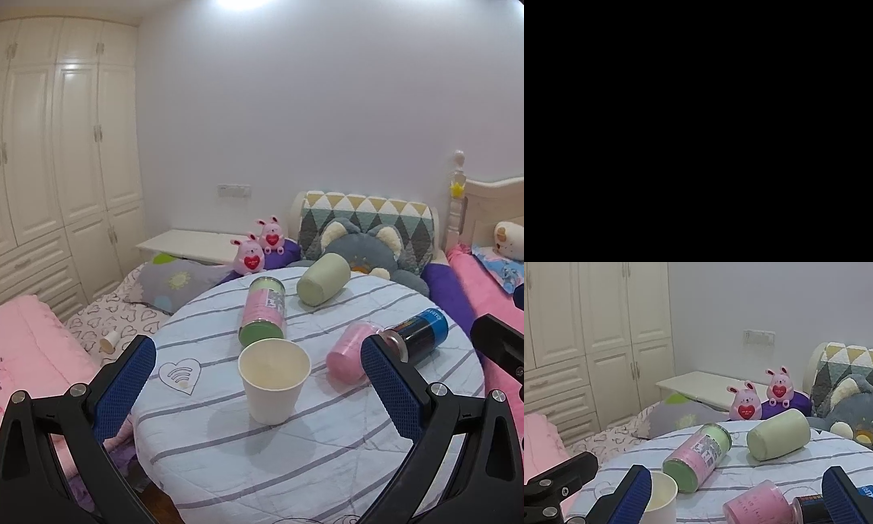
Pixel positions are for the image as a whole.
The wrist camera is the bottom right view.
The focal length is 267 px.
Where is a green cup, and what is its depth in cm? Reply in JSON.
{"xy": [779, 435], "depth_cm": 47.0}
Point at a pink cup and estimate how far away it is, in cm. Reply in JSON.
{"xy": [758, 513], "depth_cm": 29.3}
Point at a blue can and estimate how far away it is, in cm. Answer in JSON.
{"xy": [816, 521], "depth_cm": 26.7}
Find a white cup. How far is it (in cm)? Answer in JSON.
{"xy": [658, 513], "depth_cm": 25.6}
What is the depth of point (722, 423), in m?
0.639
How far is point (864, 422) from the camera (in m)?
0.889
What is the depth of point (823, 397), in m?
1.140
